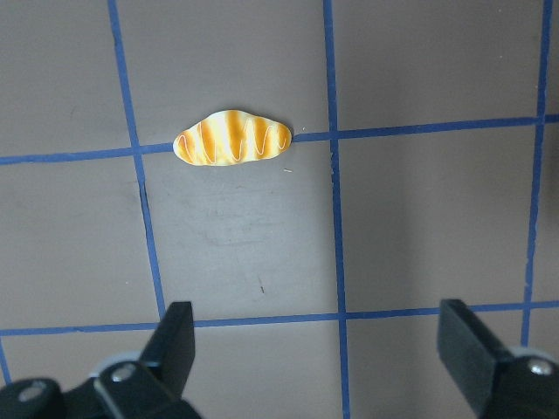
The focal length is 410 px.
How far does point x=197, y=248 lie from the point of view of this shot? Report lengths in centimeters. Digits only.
52.4

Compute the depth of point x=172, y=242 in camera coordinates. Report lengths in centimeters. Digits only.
52.3

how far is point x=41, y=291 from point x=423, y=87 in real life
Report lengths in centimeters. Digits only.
55.1

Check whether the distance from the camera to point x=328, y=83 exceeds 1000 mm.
No

